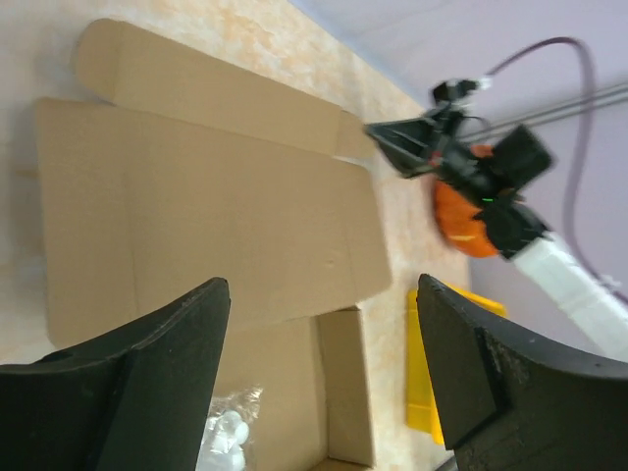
The straight-line distance between the gripper tips and the plain brown cardboard box at (206, 177) is 8 inches.
